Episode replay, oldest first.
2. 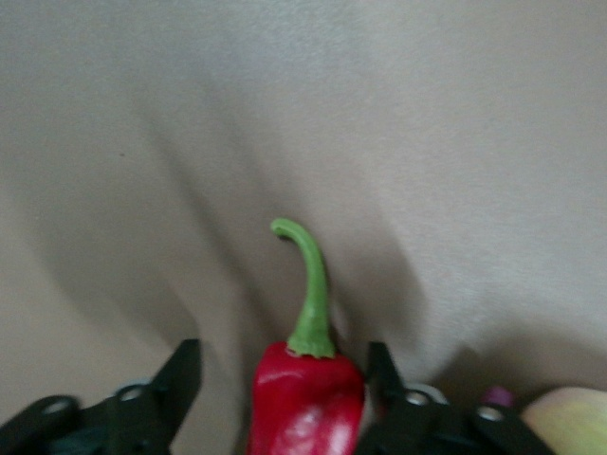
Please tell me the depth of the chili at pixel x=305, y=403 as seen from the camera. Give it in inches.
Around 5 inches.
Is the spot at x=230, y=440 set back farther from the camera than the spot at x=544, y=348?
Yes
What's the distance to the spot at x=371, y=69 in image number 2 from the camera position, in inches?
Close to 5 inches.
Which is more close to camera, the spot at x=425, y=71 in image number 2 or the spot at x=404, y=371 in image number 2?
It looks like the spot at x=425, y=71 in image number 2 is nearer.
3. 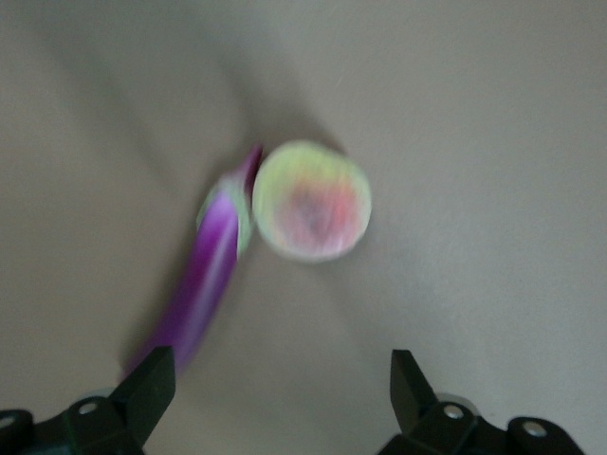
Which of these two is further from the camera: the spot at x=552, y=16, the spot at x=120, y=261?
It's the spot at x=120, y=261.
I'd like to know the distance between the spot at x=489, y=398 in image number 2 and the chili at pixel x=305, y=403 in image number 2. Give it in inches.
Estimated: 3 inches.
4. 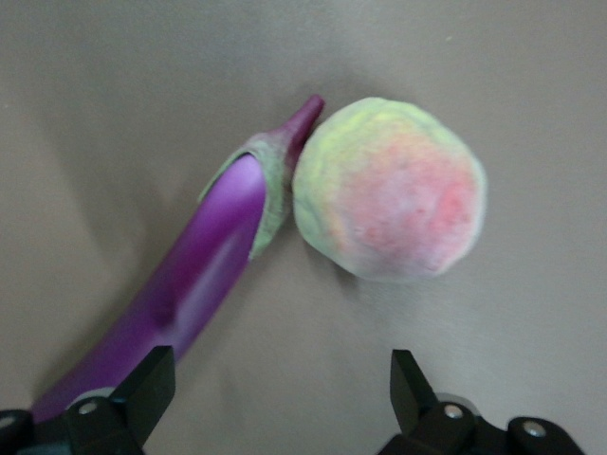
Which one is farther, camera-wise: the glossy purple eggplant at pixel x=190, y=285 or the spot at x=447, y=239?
The glossy purple eggplant at pixel x=190, y=285 is the farther one.
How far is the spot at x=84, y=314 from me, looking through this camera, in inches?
8 inches or so.
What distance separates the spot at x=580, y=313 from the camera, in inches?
Its depth is about 8 inches.
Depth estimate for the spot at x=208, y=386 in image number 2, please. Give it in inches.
I'd say 6 inches.
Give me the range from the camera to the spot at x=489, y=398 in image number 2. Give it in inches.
5 inches, roughly.
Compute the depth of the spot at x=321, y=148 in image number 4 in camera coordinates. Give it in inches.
Close to 5 inches.
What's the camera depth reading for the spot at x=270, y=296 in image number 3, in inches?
12 inches, roughly.
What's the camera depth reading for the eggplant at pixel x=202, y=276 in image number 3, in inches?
The camera is 10 inches from the eggplant at pixel x=202, y=276 in image number 3.
